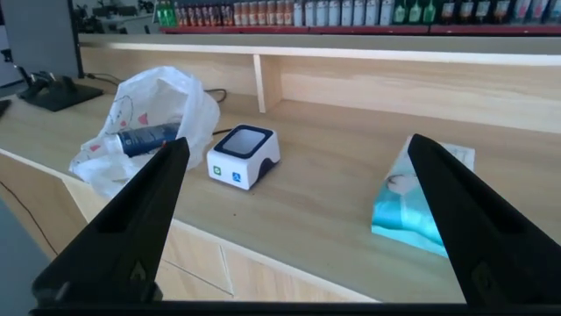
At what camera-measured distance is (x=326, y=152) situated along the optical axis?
0.540 meters

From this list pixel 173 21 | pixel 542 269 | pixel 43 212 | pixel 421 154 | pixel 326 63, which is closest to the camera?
pixel 542 269

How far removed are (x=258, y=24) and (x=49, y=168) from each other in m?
2.141

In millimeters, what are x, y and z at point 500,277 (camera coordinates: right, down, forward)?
(56, 30, 72)

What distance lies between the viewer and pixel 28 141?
703 millimetres

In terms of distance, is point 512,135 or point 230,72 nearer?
point 512,135

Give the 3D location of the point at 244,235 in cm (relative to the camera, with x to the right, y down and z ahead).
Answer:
(-4.9, 10.4, 38.5)

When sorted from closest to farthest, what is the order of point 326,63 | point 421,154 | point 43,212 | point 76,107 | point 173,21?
1. point 421,154
2. point 326,63
3. point 76,107
4. point 43,212
5. point 173,21

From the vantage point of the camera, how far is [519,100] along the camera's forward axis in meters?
0.537

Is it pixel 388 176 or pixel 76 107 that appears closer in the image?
pixel 388 176

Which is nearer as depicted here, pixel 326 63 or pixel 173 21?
pixel 326 63

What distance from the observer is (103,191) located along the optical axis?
45.5 centimetres

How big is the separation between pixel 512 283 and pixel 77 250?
0.106 m

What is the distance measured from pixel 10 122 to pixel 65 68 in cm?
22.1

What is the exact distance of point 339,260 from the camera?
1.105 feet

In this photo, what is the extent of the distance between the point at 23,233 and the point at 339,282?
58.45 inches

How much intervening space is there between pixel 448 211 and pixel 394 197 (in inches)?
11.39

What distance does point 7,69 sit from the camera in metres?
1.407

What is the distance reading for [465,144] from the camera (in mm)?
527

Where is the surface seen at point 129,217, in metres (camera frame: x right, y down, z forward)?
(-0.045, 0.017, 0.084)

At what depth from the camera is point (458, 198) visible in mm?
90

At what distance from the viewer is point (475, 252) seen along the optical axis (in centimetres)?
8.1

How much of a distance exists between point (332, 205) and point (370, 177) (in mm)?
93
